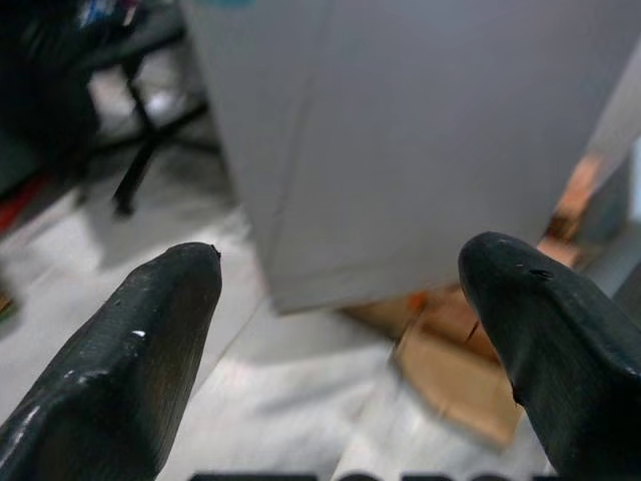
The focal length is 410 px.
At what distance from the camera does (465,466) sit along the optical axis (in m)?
0.704

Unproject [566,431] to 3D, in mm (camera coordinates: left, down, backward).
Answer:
(-40, 31, -66)

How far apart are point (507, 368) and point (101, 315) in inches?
3.04

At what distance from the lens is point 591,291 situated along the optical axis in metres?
0.067

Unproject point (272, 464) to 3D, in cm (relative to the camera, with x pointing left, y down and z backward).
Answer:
(8.8, 40.1, -72.3)

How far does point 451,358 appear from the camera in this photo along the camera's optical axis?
77.4 cm

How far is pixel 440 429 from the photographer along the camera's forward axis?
0.748 meters

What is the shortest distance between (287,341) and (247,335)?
91 millimetres

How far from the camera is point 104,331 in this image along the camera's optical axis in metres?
0.060

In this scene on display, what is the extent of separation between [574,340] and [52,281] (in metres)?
1.191

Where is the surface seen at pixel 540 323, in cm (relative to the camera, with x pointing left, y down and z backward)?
(-3.8, 1.4, -7.0)

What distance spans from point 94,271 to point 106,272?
0.032 meters

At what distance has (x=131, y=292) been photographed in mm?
70

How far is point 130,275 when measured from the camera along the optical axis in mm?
81

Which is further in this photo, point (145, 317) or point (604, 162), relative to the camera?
point (604, 162)

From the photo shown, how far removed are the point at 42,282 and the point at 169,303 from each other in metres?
1.157

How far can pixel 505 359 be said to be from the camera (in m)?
0.084

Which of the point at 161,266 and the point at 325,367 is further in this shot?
the point at 325,367

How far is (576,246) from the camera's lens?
88.5 centimetres

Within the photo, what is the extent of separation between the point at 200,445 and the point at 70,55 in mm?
816

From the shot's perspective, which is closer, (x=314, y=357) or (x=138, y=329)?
(x=138, y=329)
